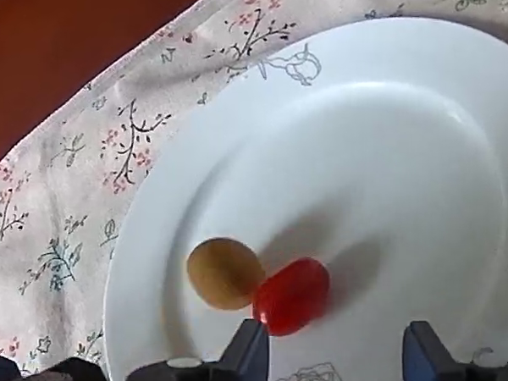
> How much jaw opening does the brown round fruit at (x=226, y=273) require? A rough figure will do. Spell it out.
Three centimetres
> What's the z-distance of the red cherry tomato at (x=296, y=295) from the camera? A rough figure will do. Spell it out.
Twenty-two centimetres
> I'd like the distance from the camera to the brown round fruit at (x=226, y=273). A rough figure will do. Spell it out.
Twenty-three centimetres
